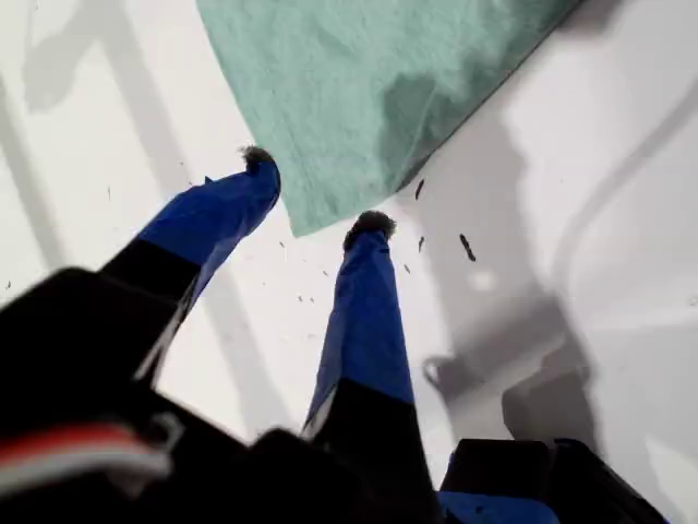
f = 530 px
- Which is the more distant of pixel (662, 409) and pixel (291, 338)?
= pixel (291, 338)
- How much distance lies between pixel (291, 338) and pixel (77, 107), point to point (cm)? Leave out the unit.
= 22
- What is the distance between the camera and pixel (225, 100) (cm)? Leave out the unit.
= 32
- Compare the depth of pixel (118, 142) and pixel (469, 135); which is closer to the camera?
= pixel (469, 135)
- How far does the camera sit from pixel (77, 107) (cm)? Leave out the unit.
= 37
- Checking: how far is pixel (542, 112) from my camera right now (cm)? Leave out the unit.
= 25
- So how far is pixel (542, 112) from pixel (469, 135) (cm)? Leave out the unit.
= 4
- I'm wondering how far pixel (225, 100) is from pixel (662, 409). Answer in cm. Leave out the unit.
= 29
